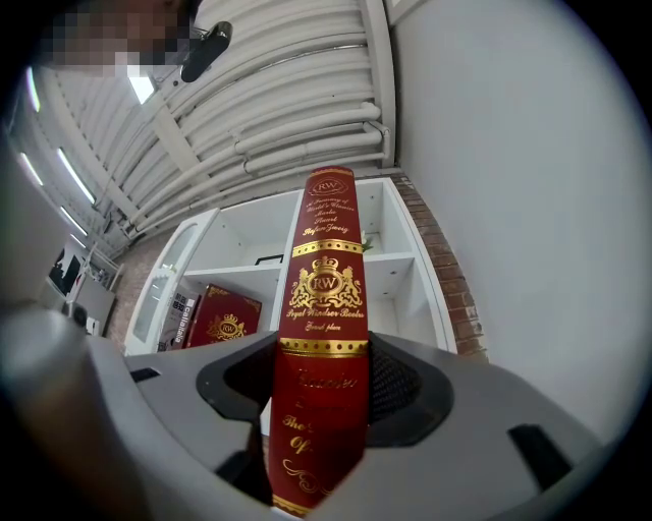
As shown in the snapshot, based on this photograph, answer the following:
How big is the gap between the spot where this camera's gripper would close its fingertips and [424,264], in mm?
264

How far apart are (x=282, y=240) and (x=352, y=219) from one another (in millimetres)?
663

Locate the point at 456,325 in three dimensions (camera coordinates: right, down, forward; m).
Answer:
(0.464, 0.241, 0.425)

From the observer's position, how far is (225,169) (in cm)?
119.6

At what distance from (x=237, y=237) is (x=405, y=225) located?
728 mm

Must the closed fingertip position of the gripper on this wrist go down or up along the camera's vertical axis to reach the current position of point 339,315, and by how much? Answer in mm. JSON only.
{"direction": "up", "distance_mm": 22}

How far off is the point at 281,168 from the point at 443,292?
127.6cm

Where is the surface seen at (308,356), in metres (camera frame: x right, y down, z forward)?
(-0.009, 0.050, 0.070)

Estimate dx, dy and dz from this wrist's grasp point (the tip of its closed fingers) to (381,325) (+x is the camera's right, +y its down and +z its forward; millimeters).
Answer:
(176, 155, 330)

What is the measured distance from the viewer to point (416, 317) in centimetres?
28.4

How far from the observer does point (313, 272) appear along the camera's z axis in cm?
8.8

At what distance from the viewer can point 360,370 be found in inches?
2.69

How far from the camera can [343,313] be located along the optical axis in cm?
7.9

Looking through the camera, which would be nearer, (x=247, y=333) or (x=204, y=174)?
(x=247, y=333)

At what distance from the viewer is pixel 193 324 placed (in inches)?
11.73

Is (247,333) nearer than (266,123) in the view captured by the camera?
Yes

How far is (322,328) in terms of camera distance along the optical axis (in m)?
0.074

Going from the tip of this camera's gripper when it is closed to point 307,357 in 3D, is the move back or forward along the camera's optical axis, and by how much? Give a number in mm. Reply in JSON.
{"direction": "back", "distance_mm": 37}

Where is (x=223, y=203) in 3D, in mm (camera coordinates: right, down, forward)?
(-1005, -536, 1291)

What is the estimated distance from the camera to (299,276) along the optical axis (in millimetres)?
90

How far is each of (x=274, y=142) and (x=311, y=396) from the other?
1542mm

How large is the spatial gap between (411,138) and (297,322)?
1220 millimetres

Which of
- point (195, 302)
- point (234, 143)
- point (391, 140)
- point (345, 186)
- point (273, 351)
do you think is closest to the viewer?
point (273, 351)

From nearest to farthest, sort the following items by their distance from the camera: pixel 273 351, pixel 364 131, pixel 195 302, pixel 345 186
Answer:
pixel 273 351 < pixel 345 186 < pixel 195 302 < pixel 364 131

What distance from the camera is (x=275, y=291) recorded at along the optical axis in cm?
44.6

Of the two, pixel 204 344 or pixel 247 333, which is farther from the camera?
pixel 247 333

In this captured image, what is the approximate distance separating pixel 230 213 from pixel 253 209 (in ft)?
0.390
